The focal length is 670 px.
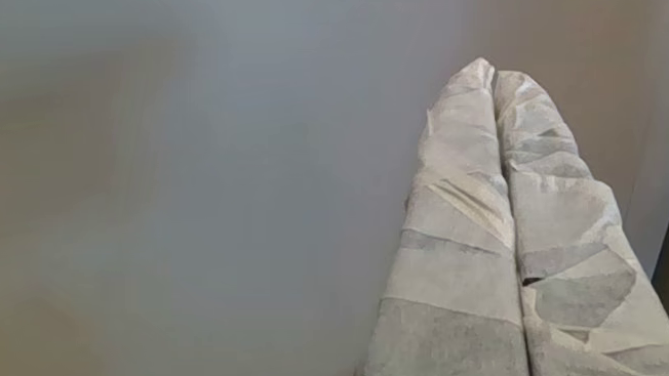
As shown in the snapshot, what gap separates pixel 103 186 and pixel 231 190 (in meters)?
0.05

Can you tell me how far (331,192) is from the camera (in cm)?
30.6

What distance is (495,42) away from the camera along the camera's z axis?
30.3cm

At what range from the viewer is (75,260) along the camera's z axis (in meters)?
0.26

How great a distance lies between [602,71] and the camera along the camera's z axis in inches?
14.44

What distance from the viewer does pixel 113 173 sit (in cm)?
24.5

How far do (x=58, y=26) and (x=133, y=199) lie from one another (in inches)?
2.83

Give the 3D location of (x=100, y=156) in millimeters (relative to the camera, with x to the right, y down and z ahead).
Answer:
(-78, -11, 239)

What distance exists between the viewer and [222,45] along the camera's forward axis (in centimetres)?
23.5

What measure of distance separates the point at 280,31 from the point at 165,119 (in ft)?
0.17

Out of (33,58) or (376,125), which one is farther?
(376,125)

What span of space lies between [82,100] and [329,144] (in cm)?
10.1

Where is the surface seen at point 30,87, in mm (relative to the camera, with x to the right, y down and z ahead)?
(-90, -31, 213)

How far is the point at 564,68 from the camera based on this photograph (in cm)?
34.5

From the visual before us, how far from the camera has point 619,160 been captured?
446 millimetres

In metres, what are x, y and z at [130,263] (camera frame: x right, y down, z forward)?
(-0.076, 0.028, 0.273)

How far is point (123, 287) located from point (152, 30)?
0.356ft

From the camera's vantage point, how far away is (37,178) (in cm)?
23.3

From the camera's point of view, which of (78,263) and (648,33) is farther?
(648,33)

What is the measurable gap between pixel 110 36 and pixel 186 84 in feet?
0.10
